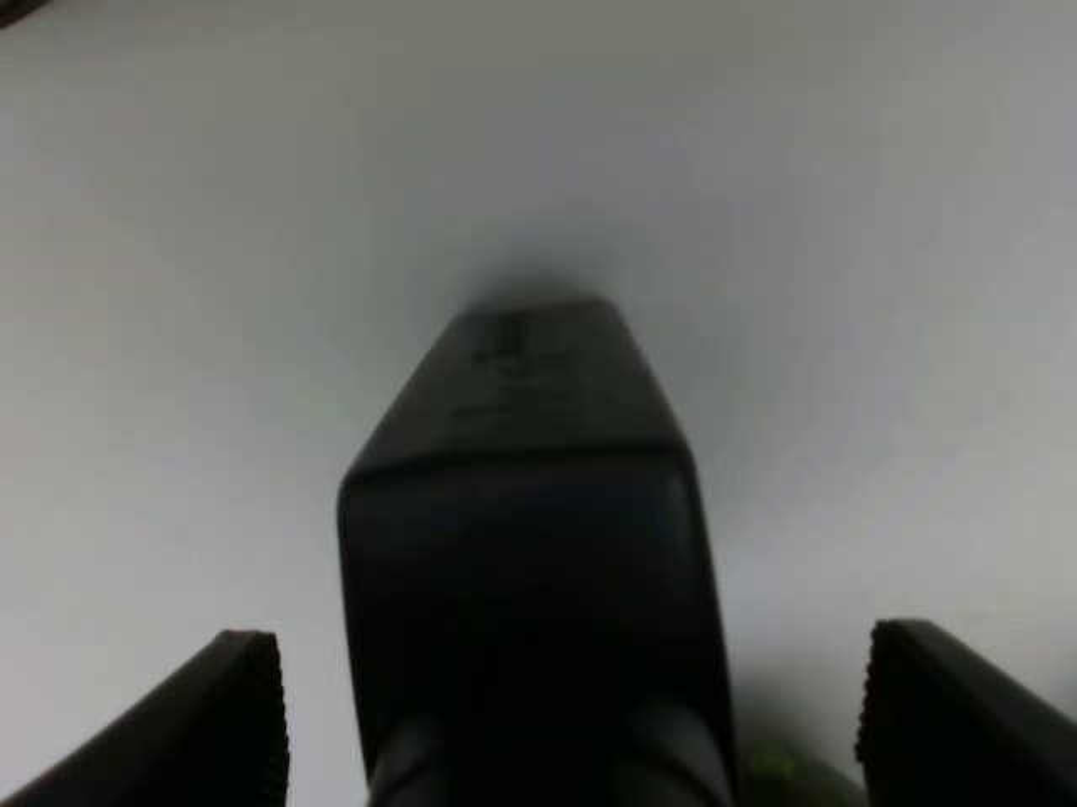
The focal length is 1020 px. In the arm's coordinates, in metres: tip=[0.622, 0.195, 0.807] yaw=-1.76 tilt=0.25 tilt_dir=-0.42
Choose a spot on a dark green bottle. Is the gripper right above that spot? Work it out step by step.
Dark green bottle: pixel (529, 488)
Spot straight below the gripper: (544, 511)
Error right in the image ≈ -0.007 m
Error up in the image ≈ 0.028 m
Image right, in the arm's axes = (cos(yaw), sin(yaw)) = (cos(-1.76), sin(-1.76)) = (-0.188, -0.982)
Image up, in the arm's axes = (-sin(yaw), cos(yaw)) = (0.982, -0.188)
Move = error right × image right + error up × image up = -0.007 × (-0.188, -0.982) + 0.028 × (0.982, -0.188) = (0.029, 0.002) m
Target = tip + move = (0.622, 0.195) + (0.029, 0.002) = (0.651, 0.197) m
Length of the move = √(0.029² + 0.002²) = 0.029 m
Lined up (within 0.02 m)? 0.029 ≥ 0.02, so no
